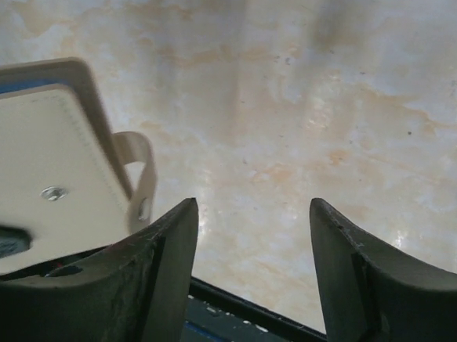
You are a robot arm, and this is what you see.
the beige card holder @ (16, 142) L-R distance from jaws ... Left: 3.2 inches
